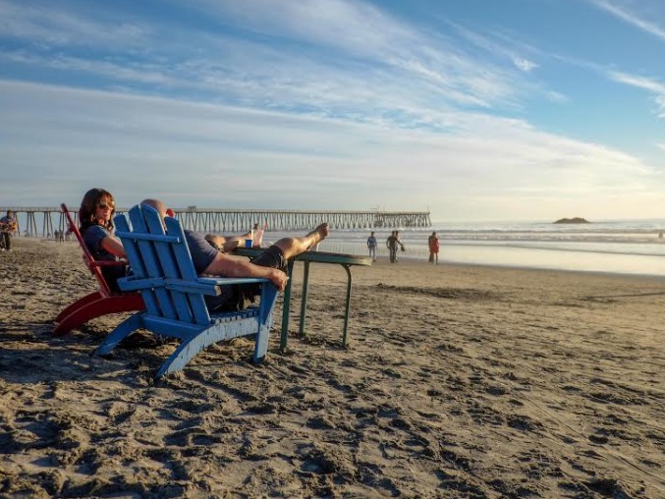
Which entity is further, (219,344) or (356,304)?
(356,304)

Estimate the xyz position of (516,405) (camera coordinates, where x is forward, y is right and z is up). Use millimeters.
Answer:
(3638, 1147, -973)

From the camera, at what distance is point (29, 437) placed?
8.46 feet

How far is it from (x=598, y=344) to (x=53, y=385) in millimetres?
5057

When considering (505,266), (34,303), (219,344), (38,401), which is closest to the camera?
(38,401)

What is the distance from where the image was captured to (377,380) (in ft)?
13.0

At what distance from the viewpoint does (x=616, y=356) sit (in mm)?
5376

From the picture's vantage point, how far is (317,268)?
55.5 ft

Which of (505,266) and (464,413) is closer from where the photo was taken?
(464,413)

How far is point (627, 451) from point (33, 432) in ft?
9.56

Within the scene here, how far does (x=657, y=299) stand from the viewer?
11368mm

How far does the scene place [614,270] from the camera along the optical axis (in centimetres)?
1974

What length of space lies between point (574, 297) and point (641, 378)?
6.88 m

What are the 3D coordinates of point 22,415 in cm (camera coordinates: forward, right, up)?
(282, -152, -82)

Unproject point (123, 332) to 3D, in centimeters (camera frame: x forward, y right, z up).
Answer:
(409, -149, -59)

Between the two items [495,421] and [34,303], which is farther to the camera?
[34,303]

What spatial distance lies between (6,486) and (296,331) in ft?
11.5

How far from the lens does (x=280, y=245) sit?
430 centimetres

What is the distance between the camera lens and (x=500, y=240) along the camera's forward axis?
4287 cm

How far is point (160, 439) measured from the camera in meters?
2.71

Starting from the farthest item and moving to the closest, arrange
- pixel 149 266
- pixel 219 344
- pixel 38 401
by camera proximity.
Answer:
pixel 219 344 → pixel 149 266 → pixel 38 401

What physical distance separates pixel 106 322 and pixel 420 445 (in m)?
3.61

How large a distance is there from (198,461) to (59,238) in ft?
150
